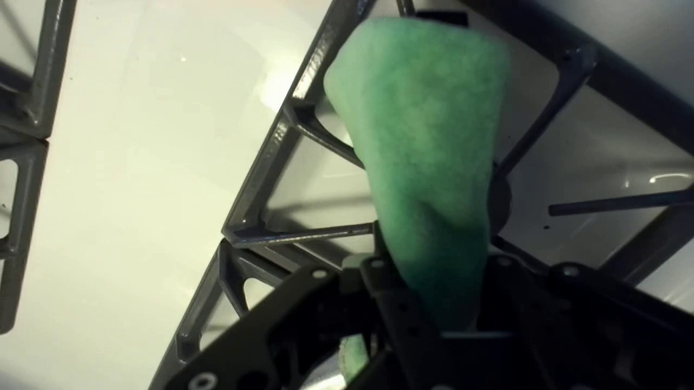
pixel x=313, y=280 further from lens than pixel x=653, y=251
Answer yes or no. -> No
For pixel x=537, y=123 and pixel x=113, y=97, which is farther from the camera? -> Pixel x=113, y=97
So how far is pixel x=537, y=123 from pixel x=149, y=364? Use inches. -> 15.0 in
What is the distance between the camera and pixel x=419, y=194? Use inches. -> 4.8 in
